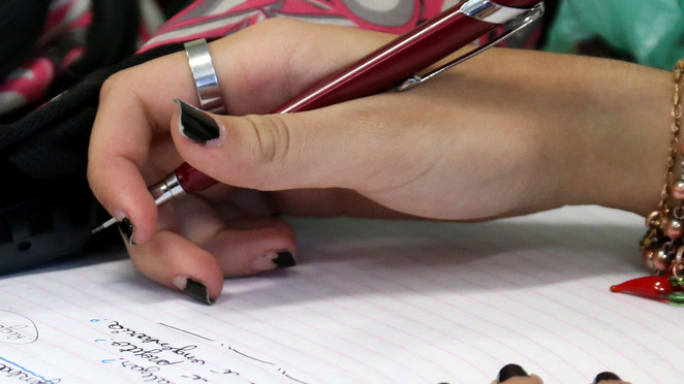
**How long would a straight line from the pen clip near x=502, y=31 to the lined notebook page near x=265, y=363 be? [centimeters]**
11.0 centimetres

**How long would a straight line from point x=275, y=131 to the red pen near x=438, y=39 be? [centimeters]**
4.8 centimetres

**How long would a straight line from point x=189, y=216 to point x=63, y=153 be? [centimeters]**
4.5 centimetres

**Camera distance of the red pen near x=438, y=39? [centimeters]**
36.6 centimetres

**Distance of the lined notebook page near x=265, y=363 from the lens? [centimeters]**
33.5 centimetres

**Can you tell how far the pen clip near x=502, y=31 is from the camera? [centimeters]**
37.0 centimetres

